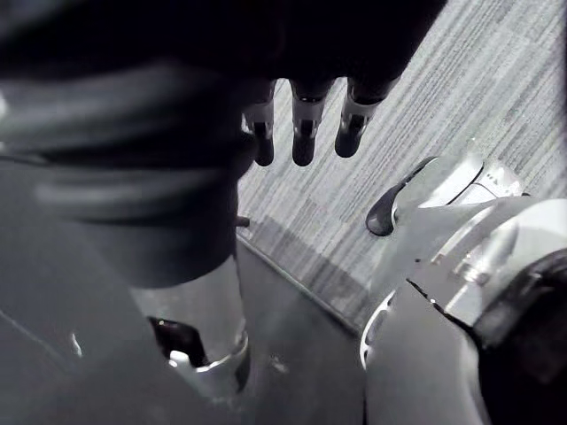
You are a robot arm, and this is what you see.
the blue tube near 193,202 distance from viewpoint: No blue tube in this image.
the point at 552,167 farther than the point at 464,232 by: 0.317 m.
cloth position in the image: Not found.
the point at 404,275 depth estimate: 0.164 m.
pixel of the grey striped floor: 461,98
